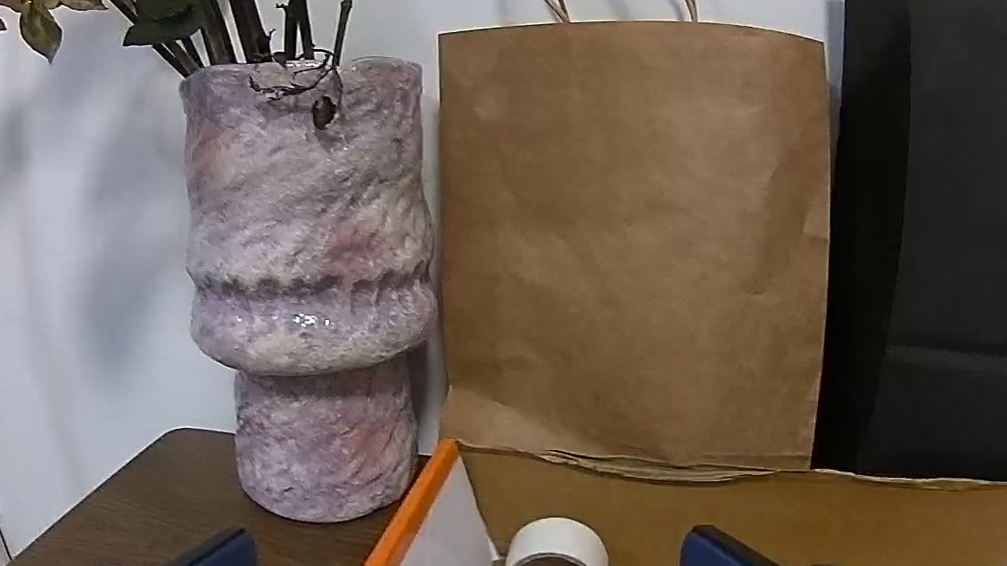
**Edge to edge, how wide is the pink vase, in inches? Leave out the unit.**
4.8

**Distance between the pink vase at (312, 229) and the tape roll at (555, 538) please
Measure in inches. Leave out the unit.**
6.7

